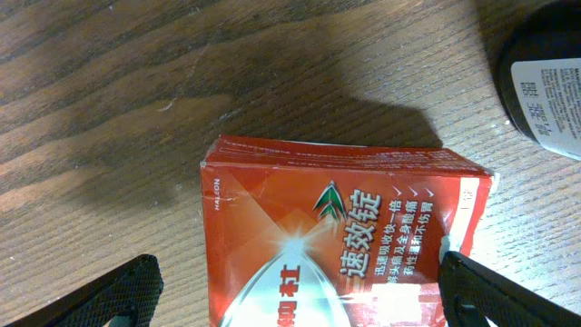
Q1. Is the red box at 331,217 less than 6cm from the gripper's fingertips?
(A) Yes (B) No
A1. (A) Yes

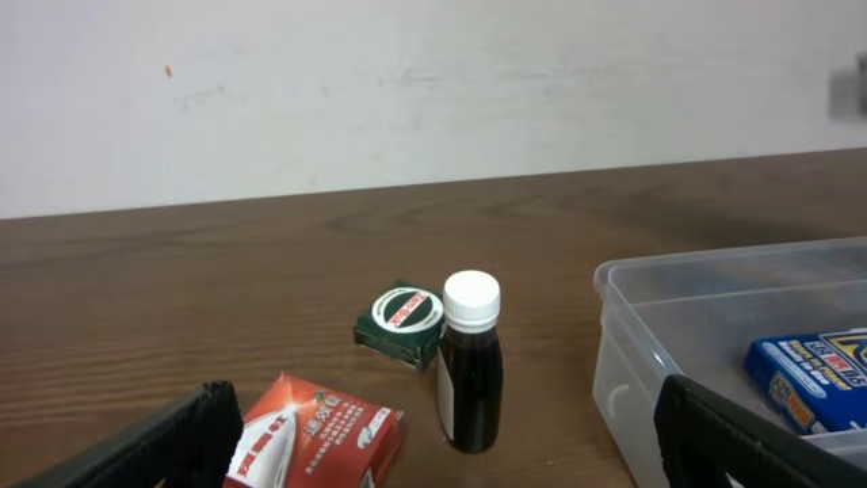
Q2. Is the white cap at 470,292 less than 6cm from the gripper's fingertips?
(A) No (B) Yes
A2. (A) No

